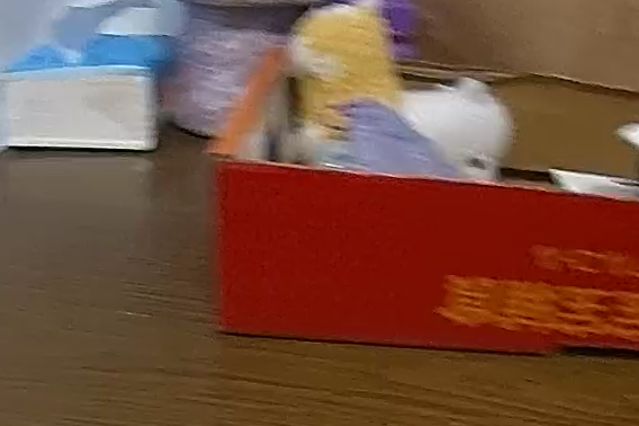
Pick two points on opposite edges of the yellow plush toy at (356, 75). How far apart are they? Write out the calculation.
True size ≈ 5.3 cm
Endpoints: (298, 86), (394, 68)
Apparent size = √((394 - 298)² + (86 - 68)²) = 98 px
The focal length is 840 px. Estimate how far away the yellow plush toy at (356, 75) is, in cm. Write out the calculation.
Distance = focal length · true size / apparent size = 840 · 5.3 / 98 = 45.4 cm
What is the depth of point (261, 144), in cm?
36.9
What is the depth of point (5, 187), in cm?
44.4
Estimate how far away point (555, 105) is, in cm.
49.2
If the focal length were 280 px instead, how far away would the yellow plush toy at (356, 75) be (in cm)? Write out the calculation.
Distance = focal length · true size / apparent size = 280 · 5.3 / 98 = 15.1 cm
